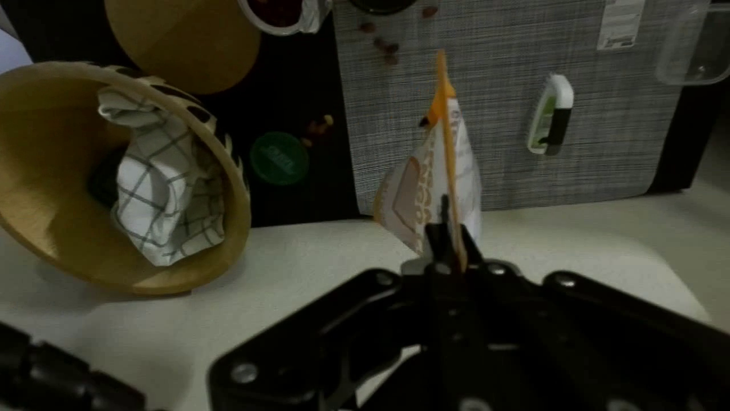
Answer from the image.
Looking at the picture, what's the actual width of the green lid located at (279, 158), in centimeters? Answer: approximately 9 centimeters
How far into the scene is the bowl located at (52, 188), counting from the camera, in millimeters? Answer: approximately 536 millimeters
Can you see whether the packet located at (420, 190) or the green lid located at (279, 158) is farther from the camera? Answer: the green lid
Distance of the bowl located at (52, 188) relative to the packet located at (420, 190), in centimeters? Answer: approximately 56 centimeters
